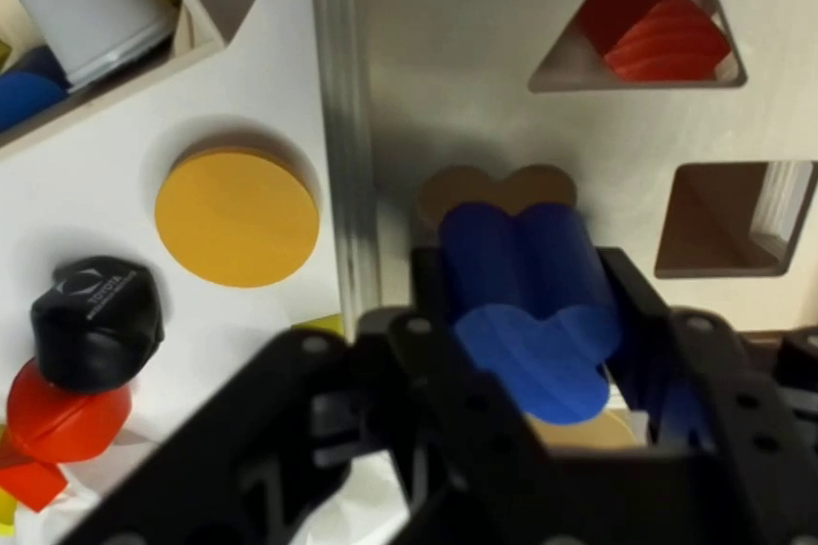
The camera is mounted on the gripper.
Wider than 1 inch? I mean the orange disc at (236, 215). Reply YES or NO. YES
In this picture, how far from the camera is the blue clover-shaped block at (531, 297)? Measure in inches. 5.6 inches
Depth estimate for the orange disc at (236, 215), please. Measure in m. 0.302 meters
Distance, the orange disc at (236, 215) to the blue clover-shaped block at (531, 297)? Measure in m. 0.187 meters
